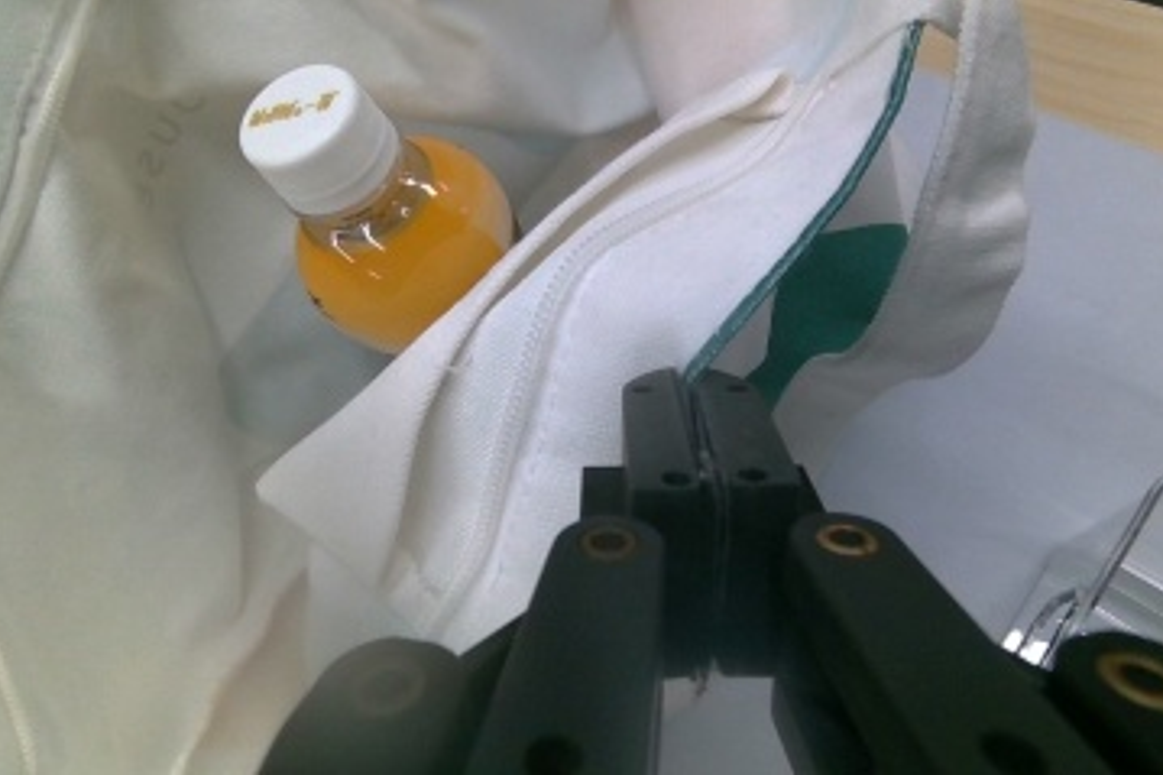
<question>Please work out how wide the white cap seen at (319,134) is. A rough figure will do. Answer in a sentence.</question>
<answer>The true width of the white cap seen at (319,134) is 3 centimetres.</answer>
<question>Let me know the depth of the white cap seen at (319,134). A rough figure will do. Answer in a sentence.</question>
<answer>The z-distance from the camera to the white cap seen at (319,134) is 15 centimetres.</answer>
